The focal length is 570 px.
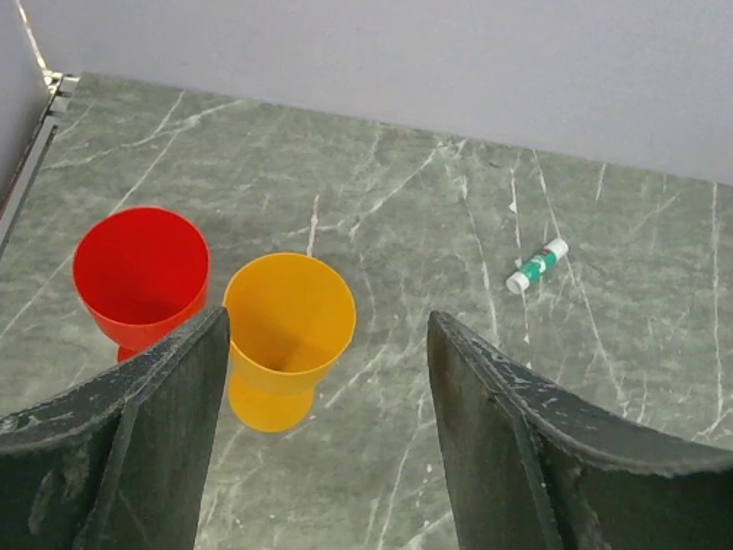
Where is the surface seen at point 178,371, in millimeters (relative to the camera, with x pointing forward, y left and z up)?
(103, 34, -18)

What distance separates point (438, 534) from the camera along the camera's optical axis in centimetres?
47.1

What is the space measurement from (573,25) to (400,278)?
0.29 metres

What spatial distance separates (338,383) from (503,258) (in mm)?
228

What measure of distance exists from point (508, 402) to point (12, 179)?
24.94 inches

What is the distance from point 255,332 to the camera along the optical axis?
0.42m

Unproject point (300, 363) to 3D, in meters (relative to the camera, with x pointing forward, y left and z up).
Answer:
(0.445, 0.052, -0.068)

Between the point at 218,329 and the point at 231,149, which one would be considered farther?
the point at 231,149

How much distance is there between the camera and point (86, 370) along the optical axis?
0.47m

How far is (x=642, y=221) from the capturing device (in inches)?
26.57

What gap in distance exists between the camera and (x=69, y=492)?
6.3 cm

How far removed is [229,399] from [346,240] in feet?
0.64

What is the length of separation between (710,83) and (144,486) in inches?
26.65

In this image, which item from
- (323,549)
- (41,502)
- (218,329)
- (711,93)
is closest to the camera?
(41,502)

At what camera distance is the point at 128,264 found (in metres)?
0.39

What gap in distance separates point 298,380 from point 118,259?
0.15 m

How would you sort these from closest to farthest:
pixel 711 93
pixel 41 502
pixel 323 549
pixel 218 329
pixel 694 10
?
pixel 41 502
pixel 218 329
pixel 323 549
pixel 694 10
pixel 711 93

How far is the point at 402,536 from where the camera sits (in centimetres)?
46.5

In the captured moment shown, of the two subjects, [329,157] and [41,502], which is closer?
[41,502]

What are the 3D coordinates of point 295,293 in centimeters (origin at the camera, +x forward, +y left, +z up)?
(39.9, 5.0, -1.3)

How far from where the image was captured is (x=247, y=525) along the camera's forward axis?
1.455 ft

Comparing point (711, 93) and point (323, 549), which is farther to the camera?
point (711, 93)

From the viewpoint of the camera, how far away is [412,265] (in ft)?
1.91
